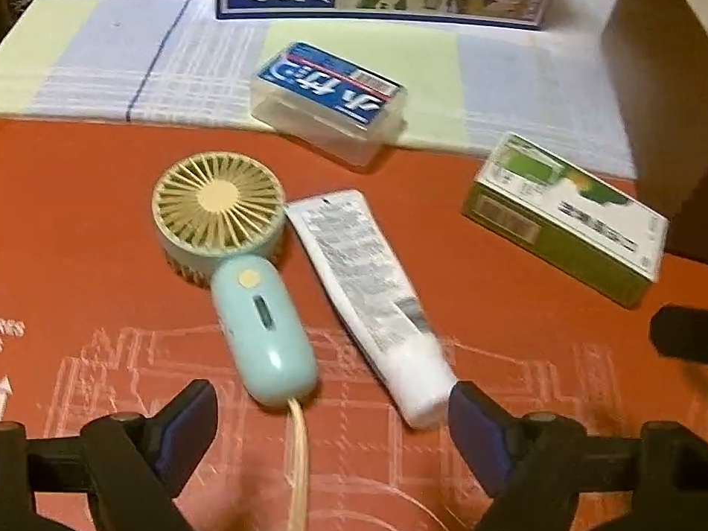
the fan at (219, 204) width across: 2.5 in.
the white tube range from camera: 10.6 in.
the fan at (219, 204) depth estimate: 10.1 in.
